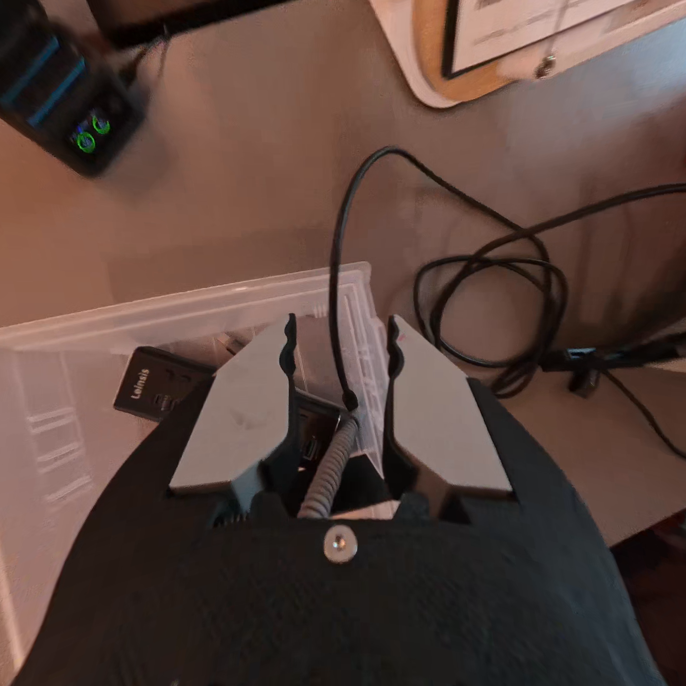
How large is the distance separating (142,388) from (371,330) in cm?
18.0

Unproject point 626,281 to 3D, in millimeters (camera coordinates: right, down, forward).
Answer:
(279, -60, 283)

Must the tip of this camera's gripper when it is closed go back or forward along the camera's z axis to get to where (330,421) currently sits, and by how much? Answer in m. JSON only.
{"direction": "forward", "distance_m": 0.080}

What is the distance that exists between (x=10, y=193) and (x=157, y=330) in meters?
0.188

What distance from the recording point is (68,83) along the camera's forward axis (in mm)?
189

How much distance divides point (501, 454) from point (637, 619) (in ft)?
1.678

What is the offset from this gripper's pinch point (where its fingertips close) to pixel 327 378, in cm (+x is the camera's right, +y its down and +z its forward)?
(-1.4, 4.7, 10.5)

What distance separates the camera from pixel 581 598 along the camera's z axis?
47mm

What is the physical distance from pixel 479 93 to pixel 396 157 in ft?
0.271

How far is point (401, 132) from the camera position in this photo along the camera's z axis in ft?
0.862

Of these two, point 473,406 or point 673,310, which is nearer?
point 473,406

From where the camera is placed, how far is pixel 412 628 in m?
0.041

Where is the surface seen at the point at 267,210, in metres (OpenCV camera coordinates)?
(-0.067, -0.116, 0.252)

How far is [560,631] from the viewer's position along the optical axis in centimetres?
4.1

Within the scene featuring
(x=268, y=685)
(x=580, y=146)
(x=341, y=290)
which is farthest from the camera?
(x=580, y=146)

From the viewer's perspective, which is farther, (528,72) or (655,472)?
(655,472)

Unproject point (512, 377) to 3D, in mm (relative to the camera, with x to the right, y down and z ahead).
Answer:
(160, 32, 271)

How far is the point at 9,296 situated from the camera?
0.232 metres

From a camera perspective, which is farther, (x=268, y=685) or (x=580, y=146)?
(x=580, y=146)

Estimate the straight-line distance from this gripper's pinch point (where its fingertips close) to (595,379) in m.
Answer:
0.265

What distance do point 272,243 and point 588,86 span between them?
342 millimetres

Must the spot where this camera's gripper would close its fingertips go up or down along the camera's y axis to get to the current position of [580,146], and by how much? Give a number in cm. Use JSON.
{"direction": "up", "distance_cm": 17.5}

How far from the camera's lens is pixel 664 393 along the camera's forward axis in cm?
28.8

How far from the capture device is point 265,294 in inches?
6.46

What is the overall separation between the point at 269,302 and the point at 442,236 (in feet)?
0.589

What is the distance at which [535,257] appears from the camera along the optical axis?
0.275m

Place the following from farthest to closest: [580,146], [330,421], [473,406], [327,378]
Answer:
[580,146] > [327,378] > [330,421] > [473,406]
